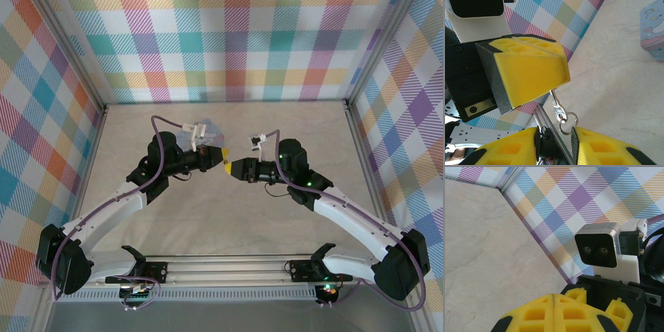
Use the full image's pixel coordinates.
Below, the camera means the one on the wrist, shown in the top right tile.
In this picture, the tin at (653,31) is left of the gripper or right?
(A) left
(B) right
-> B
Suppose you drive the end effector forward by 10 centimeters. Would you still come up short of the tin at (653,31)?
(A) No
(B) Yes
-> B
